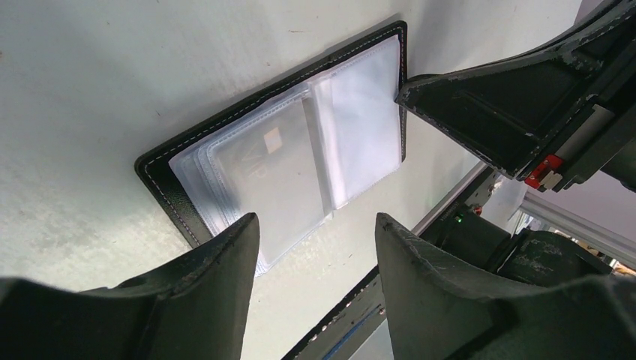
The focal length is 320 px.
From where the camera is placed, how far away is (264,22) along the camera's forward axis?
0.131 m

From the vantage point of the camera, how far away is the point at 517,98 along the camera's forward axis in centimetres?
16.8

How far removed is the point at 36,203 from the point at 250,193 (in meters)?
0.082

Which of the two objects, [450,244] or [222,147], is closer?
[222,147]

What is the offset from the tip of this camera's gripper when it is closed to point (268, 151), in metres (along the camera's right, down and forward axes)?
(-0.024, -0.032, 0.010)

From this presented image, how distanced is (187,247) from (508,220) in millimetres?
675

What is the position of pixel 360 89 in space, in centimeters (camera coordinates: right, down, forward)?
(2.3, -5.2, 18.3)

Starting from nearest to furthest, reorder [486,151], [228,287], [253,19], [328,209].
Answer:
1. [228,287]
2. [253,19]
3. [486,151]
4. [328,209]

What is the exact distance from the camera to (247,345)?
0.242 meters

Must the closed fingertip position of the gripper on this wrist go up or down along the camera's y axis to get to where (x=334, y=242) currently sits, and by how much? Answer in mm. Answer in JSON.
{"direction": "down", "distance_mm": 31}

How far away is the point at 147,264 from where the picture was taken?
5.89 inches

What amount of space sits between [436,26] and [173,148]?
17.8cm

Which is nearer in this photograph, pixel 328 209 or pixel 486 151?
pixel 486 151

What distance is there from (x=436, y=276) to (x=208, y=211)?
11.0cm

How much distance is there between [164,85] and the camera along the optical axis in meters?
0.118

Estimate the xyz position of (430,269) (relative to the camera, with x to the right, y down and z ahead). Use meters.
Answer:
(0.028, 0.022, 0.081)

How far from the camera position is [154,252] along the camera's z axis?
0.490 feet

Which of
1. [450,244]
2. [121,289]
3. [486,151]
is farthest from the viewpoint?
[450,244]

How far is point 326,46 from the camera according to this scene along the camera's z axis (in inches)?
6.20

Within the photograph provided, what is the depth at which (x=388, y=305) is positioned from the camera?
0.388ft

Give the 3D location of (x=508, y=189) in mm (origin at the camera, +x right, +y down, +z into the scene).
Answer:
(316, 14, 537)

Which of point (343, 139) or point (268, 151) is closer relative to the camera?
point (268, 151)

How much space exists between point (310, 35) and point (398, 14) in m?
0.063

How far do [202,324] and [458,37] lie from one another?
0.242 meters

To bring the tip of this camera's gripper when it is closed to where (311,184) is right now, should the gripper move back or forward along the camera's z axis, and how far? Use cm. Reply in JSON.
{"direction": "forward", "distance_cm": 4.2}

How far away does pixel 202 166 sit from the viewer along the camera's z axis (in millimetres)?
139

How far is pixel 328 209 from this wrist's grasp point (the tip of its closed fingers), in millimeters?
63
